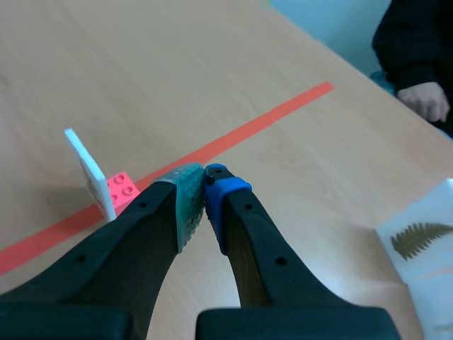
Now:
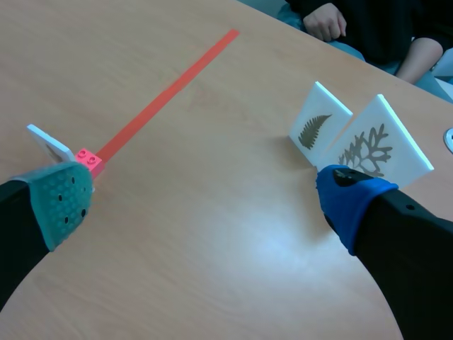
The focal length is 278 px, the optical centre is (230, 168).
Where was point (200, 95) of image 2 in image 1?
[276, 146]
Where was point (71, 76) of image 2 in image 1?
[139, 84]
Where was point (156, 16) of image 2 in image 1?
[248, 47]
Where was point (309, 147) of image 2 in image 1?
[405, 257]
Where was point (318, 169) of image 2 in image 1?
[411, 291]
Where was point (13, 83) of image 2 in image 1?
[77, 75]
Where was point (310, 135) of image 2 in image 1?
[413, 242]
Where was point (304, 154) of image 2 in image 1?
[393, 262]
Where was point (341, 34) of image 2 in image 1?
[440, 119]
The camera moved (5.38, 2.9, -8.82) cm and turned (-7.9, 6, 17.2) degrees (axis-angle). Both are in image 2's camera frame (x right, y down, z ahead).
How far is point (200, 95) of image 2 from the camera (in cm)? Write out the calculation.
Match in image 1: (276, 146)
Lens distortion: small
With the camera's turn undone = (276, 146) rotated by (7.9, -6, -17.2) degrees = (233, 99)
Parallax in x = 233 - 200 = 33 px
Pixels from centre = 233 - 230 = 3 px
Depth = (focal length · move right - pixels from centre · move ahead) / parallax = (278 · 5.38 - 3 · (-8.82)) / 33 = (1495.64 - (-26.46)) / 33 = 1522.1 / 33 = 46.1 cm
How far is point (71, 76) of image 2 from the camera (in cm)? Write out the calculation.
Match in image 1: (139, 84)
Lens distortion: small
With the camera's turn undone = (139, 84) rotated by (7.9, -6, -17.2) degrees = (71, 75)
Parallax in y = 75 - 76 = -1 px, too small to triangulate
Depth by eye ≈ 43.9 cm
